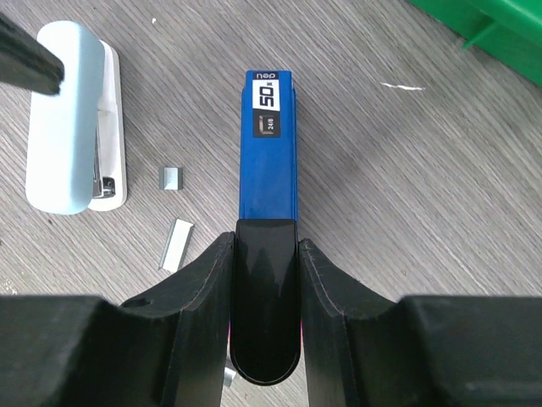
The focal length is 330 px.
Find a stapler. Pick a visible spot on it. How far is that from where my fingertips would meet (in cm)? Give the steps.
Where the fingertips would meet: pixel (266, 243), depth: about 14.9 cm
Stapler: pixel (76, 164), depth: about 16.9 cm
Ahead = object depth - fingertip depth = 16.9 - 14.9 = 2.0 cm
Right of the fingertips: about -9.8 cm
Down from the fingertips: about -3.8 cm
Distance = sqrt(ahead^2 + right^2 + down^2) = sqrt(2.0^2 + (-9.8)^2 + (-3.8)^2) = 10.7 cm
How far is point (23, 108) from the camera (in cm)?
22.0
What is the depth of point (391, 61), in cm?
19.6
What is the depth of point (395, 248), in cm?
20.7
